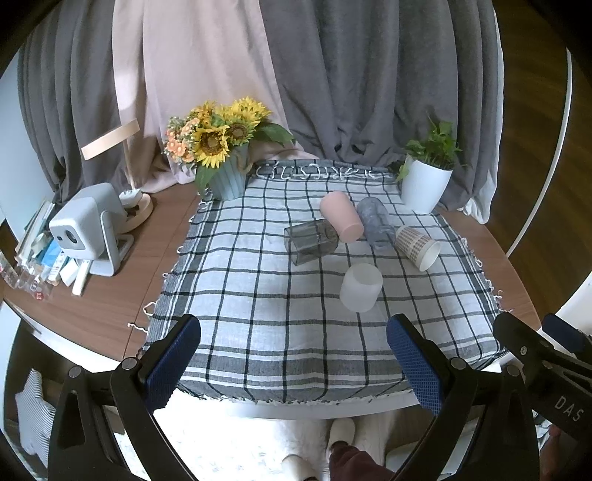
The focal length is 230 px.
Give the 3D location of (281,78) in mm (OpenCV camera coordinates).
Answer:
(-34, -504, 525)

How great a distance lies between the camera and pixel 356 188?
2.135 ft

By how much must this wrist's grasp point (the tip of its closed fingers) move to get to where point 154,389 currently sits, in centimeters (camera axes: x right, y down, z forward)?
(-4.9, 1.4, -7.2)

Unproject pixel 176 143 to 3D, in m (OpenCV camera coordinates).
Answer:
(-0.248, -0.228, 0.398)

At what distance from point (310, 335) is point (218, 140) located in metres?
0.412

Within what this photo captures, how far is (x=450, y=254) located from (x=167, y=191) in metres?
0.867

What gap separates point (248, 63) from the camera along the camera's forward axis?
43.7 centimetres

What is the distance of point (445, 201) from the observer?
590 millimetres

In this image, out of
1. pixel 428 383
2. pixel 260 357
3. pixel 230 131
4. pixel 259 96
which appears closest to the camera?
pixel 428 383

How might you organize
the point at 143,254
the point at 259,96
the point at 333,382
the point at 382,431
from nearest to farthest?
1. the point at 333,382
2. the point at 143,254
3. the point at 259,96
4. the point at 382,431

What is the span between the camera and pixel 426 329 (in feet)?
1.085

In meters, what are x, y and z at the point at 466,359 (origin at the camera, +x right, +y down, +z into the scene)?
(0.303, 0.189, 0.277)

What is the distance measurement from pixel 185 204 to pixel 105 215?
271 mm

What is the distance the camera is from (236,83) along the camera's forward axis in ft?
1.602

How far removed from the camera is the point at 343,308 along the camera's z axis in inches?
14.58

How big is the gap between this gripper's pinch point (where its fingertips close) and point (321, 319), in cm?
24.3

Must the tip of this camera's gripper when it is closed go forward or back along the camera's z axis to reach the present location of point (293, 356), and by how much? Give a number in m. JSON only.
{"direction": "forward", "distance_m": 0.182}

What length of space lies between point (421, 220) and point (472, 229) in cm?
20.2

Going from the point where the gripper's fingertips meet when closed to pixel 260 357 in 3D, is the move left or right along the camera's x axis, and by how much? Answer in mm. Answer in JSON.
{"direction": "left", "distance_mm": 49}

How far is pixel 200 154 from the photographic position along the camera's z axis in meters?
0.427

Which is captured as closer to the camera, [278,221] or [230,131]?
[230,131]

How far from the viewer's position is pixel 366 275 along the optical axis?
0.341 meters

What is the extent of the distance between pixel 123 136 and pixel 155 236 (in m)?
0.276

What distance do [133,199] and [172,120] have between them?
30.4cm

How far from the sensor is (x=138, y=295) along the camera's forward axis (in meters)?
0.382

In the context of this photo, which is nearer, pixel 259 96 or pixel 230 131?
pixel 230 131

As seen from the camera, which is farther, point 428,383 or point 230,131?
point 230,131
